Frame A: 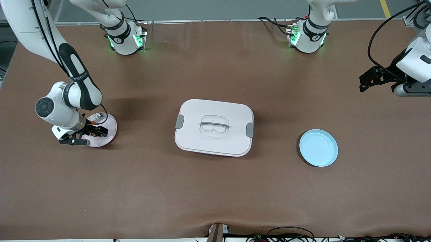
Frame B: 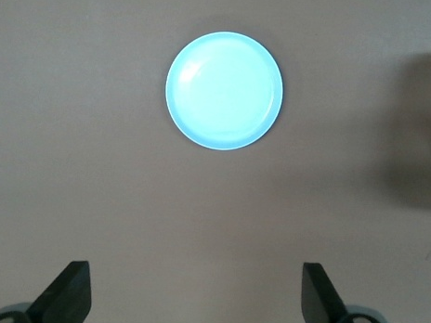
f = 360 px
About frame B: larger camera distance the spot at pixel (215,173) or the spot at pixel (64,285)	the spot at pixel (215,173)
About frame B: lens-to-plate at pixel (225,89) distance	576 mm
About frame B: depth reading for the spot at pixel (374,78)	564 mm
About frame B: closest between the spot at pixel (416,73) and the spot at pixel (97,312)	the spot at pixel (416,73)
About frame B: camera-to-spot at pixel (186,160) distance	608 mm
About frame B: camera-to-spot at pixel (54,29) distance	577 mm
